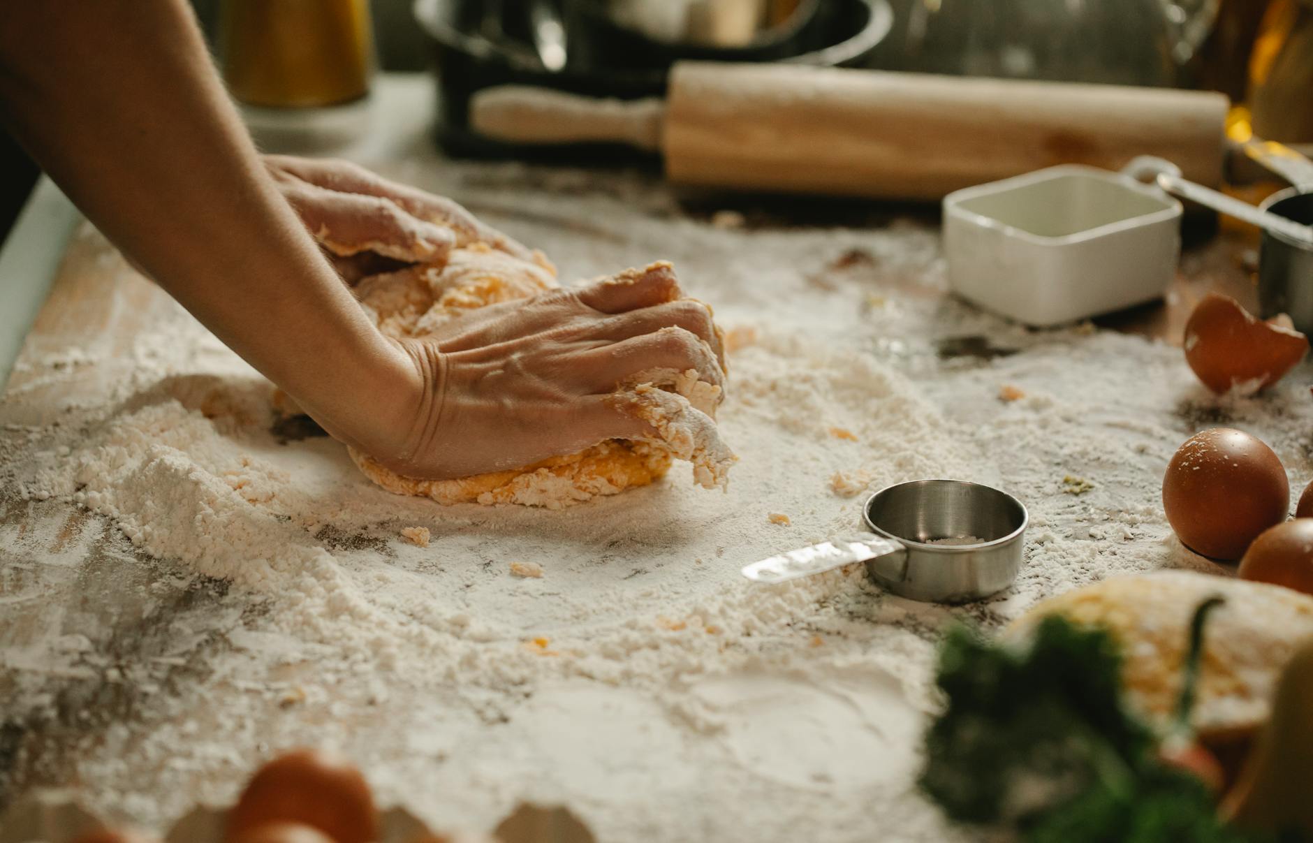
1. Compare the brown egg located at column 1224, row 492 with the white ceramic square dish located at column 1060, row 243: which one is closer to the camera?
The brown egg is nearer the lens.
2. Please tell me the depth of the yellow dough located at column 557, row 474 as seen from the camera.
Depth: 0.733 meters.
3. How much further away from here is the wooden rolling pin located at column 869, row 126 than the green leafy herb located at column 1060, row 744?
It's 0.541 meters deeper.
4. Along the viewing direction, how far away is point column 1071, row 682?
0.505 meters, roughly.
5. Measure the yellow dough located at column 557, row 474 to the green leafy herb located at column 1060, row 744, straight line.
0.290 meters or so.
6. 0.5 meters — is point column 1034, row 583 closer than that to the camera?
no
